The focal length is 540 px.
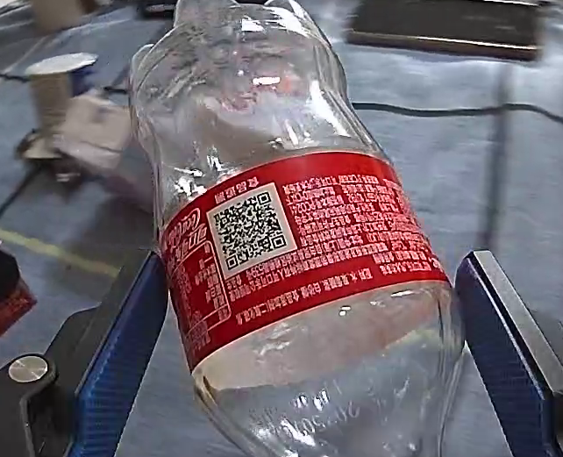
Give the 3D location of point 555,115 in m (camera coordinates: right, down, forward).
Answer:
(0.170, -0.065, 0.301)

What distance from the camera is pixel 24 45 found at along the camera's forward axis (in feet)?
1.676

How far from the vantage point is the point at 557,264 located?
9.34 inches

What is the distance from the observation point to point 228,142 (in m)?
0.109

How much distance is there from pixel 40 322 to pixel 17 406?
0.745 ft

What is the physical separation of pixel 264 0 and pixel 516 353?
1.458ft

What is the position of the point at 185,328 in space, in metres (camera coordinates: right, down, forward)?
(-0.018, 0.019, 0.102)

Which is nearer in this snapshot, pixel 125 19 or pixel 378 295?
pixel 378 295

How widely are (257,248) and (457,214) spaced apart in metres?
0.202

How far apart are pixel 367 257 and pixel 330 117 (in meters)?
0.035

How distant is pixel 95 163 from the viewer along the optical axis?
0.261 metres

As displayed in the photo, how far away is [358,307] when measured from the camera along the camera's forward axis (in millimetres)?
91

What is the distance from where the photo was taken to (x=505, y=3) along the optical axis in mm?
392

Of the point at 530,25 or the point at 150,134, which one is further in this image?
the point at 530,25

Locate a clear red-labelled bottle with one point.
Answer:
[293, 236]

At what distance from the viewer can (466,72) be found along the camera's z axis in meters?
0.344

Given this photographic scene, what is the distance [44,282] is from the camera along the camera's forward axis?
29.4 cm

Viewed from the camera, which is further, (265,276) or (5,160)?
(5,160)
